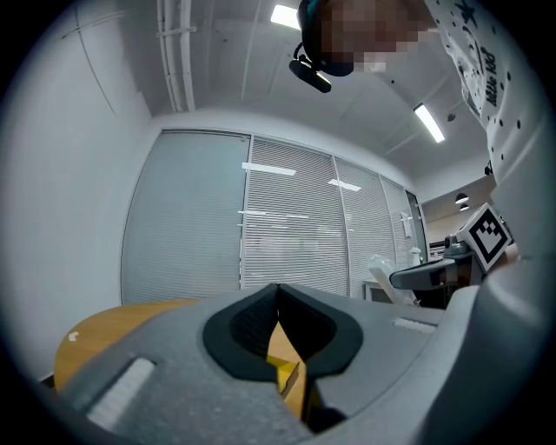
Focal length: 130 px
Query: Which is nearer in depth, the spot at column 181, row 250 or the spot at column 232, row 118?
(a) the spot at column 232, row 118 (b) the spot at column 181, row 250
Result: (b)
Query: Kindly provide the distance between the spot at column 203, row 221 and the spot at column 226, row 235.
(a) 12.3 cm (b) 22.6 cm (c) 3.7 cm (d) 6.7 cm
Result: (b)
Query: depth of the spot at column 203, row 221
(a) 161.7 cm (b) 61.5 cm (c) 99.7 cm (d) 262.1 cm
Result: (c)
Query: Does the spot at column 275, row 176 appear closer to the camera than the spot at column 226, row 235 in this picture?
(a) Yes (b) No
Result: (b)
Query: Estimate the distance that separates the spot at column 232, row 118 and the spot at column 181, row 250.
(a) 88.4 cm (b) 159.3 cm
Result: (b)
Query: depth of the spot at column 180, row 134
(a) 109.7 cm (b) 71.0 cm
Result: (a)
